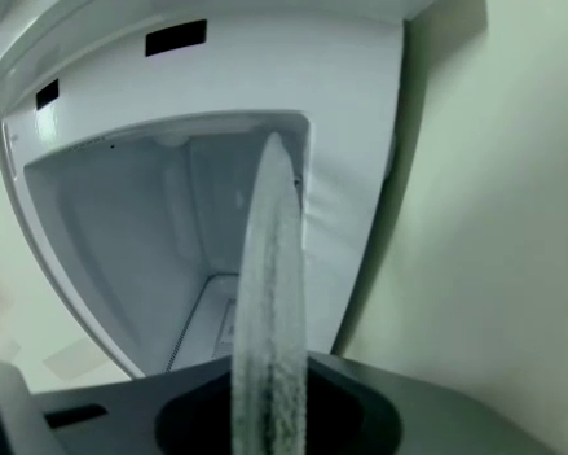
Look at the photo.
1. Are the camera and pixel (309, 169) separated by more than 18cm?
No.
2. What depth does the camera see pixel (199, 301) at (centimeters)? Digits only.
33.8
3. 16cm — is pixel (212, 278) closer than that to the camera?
No.
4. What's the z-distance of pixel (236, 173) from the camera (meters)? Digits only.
0.303
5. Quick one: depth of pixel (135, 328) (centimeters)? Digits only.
18.3
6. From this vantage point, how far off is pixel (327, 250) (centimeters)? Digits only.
9.4
